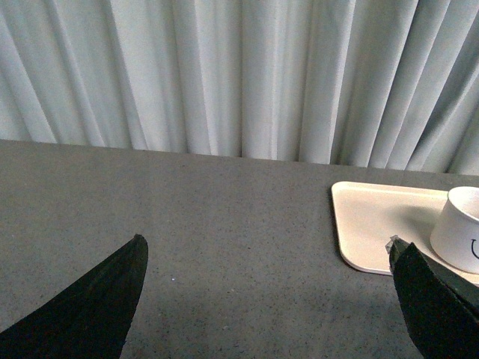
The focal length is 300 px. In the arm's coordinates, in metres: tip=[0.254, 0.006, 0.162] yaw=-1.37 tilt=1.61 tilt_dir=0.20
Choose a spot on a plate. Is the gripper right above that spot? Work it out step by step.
Plate: at (374, 225)
Where the gripper would land: below the picture
Gap right in the picture ≈ 0.220 m
Gap up in the picture ≈ 0.325 m
Picture right, in the arm's axes = (cos(yaw), sin(yaw)) = (cos(-1.37), sin(-1.37)) = (0.199, -0.980)
Picture up, in the arm's axes = (-sin(yaw), cos(yaw)) = (0.980, 0.199)
Move = gap right * picture right + gap up * picture up = 0.220 * (0.199, -0.980) + 0.325 * (0.980, 0.199) = (0.362, -0.151) m
New position = tip + move = (0.254, 0.006) + (0.362, -0.151) = (0.616, -0.145) m
Length of the move = sqrt(0.362^2 + (-0.151)^2) = 0.392 m
Lined up (within 0.02 m)? 0.392 >= 0.02, so no
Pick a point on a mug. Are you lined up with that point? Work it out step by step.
Mug: at (462, 228)
Where the gripper would land: below the picture
Gap right in the picture ≈ 0.283 m
Gap up in the picture ≈ 0.233 m
Picture right, in the arm's axes = (cos(yaw), sin(yaw)) = (cos(-1.37), sin(-1.37)) = (0.199, -0.980)
Picture up, in the arm's axes = (-sin(yaw), cos(yaw)) = (0.980, 0.199)
Move = gap right * picture right + gap up * picture up = 0.283 * (0.199, -0.980) + 0.233 * (0.980, 0.199) = (0.285, -0.231) m
New position = tip + move = (0.254, 0.006) + (0.285, -0.231) = (0.539, -0.225) m
Length of the move = sqrt(0.285^2 + (-0.231)^2) = 0.367 m
Lined up (within 0.02 m)? 0.367 >= 0.02, so no
